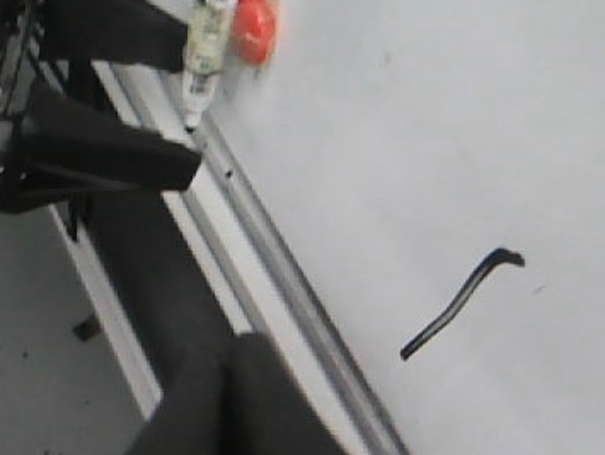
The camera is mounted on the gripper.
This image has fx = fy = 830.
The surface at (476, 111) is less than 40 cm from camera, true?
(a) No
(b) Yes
(b)

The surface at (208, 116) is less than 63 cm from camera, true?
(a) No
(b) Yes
(b)

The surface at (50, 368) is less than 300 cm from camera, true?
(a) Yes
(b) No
(a)

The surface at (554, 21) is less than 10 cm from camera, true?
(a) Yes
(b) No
(b)

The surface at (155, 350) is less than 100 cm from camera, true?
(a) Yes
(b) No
(a)

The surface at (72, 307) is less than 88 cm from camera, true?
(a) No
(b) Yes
(a)

